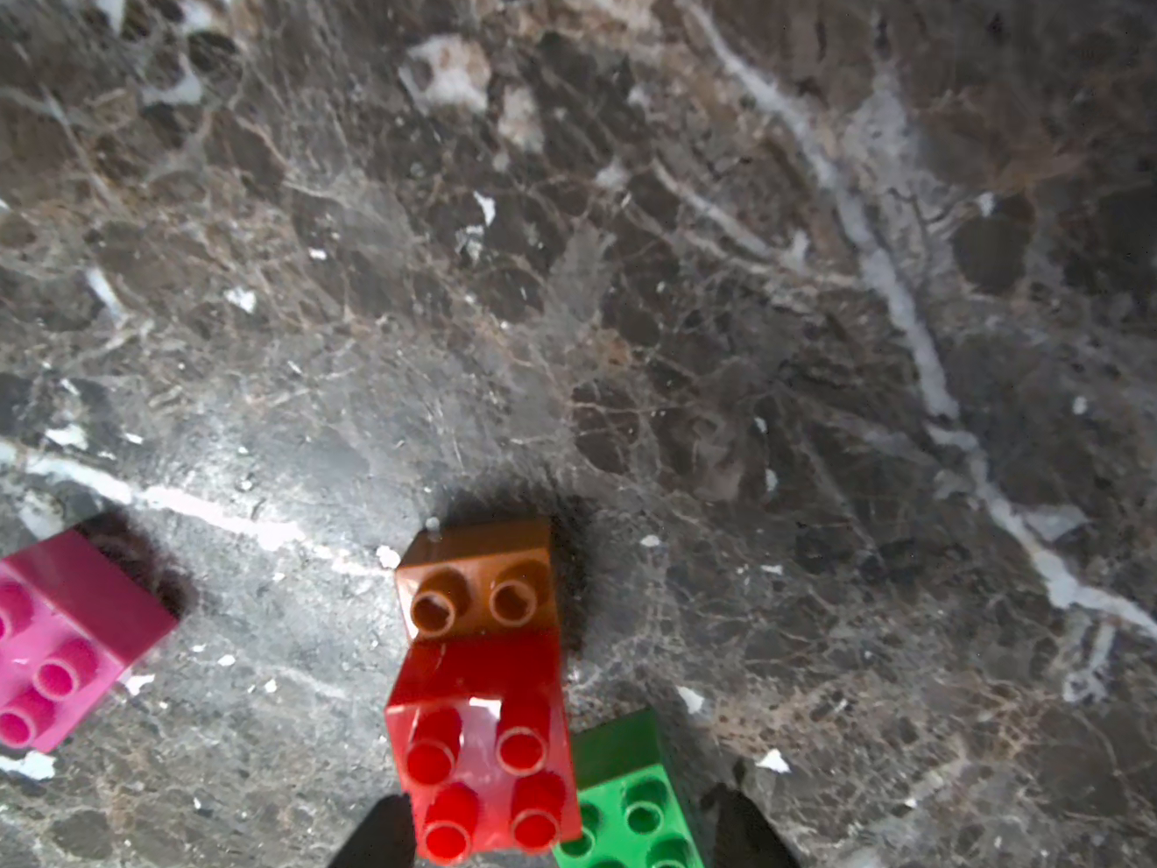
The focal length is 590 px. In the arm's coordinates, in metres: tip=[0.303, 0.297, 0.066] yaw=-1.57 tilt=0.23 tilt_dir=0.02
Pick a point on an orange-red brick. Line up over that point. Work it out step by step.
Orange-red brick: at (481, 741)
Spot straight below the gripper: (558, 775)
Gap right in the picture ~ -0.014 m
Gap up in the picture ~ 0.006 m
Picture right, in the arm's axes = (cos(yaw), sin(yaw)) = (cos(-1.57), sin(-1.57)) = (0.001, -1.000)
Picture up, in the arm's axes = (-sin(yaw), cos(yaw)) = (1.000, 0.001)
Move = gap right * picture right + gap up * picture up = -0.014 * (0.001, -1.000) + 0.006 * (1.000, 0.001) = (0.006, 0.014) m
Goal = tip + move = (0.303, 0.297) + (0.006, 0.014) = (0.309, 0.311) m
Distance to move = sqrt(0.006**2 + 0.014**2) = 0.015 m
Lined up to begin with (within 0.02 m)? 0.015 < 0.02, so yes
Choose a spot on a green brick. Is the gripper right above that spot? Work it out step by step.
Green brick: at (639, 866)
Spot straight below the gripper: (558, 775)
Gap right in the picture ~ 0.019 m
Gap up in the picture ~ -0.040 m
Picture right, in the arm's axes = (cos(yaw), sin(yaw)) = (cos(-1.57), sin(-1.57)) = (0.001, -1.000)
Picture up, in the arm's axes = (-sin(yaw), cos(yaw)) = (1.000, 0.001)
Move = gap right * picture right + gap up * picture up = 0.019 * (0.001, -1.000) + (-0.040) * (1.000, 0.001) = (-0.040, -0.019) m
Goal = tip + move = (0.303, 0.297) + (-0.040, -0.019) = (0.263, 0.278) m
Distance to move = sqrt((-0.040)**2 + (-0.019)**2) = 0.044 m
Lined up (within 0.02 m)? 0.044 >= 0.02, so no
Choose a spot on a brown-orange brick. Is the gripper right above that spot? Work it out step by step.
Brown-orange brick: at (478, 576)
Spot straight below the gripper: (558, 775)
Gap right in the picture ~ -0.016 m
Gap up in the picture ~ 0.028 m
Picture right, in the arm's axes = (cos(yaw), sin(yaw)) = (cos(-1.57), sin(-1.57)) = (0.001, -1.000)
Picture up, in the arm's axes = (-sin(yaw), cos(yaw)) = (1.000, 0.001)
Move = gap right * picture right + gap up * picture up = -0.016 * (0.001, -1.000) + 0.028 * (1.000, 0.001) = (0.028, 0.016) m
Goal = tip + move = (0.303, 0.297) + (0.028, 0.016) = (0.331, 0.313) m
Distance to move = sqrt(0.028**2 + 0.016**2) = 0.032 m
Lined up (within 0.02 m)? 0.032 >= 0.02, so no
